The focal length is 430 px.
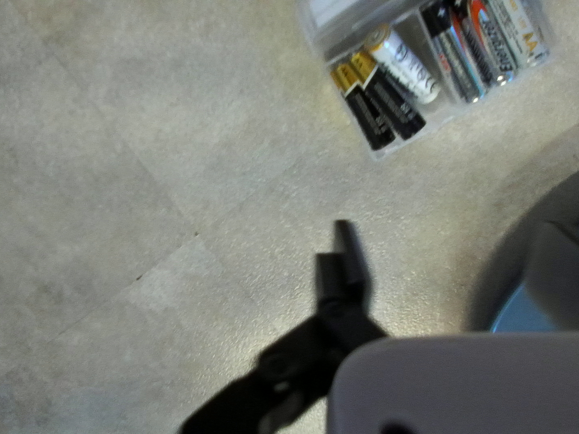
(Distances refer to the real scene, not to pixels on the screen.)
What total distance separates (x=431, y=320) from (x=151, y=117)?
0.217 m

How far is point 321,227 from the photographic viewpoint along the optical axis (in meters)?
0.262

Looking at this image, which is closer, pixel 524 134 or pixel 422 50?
pixel 422 50

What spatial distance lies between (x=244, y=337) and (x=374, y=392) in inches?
9.00

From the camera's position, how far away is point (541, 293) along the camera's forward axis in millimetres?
150

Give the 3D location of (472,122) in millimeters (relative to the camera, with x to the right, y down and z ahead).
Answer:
(101, -52, 238)

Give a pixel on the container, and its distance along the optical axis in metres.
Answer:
(335, 36), 0.231 metres

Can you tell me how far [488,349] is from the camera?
7.8cm

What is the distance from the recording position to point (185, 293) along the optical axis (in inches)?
11.11

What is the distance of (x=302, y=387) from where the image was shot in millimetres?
99

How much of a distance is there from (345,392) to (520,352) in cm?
3.3

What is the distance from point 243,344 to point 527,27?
0.794 feet

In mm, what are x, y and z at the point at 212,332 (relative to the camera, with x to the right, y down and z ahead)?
(-53, 80, 289)

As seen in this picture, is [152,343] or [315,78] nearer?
[315,78]

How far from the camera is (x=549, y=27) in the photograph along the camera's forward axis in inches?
8.75

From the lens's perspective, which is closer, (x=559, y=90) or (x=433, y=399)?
(x=433, y=399)

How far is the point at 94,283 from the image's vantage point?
285 mm

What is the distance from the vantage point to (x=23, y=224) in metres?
0.277
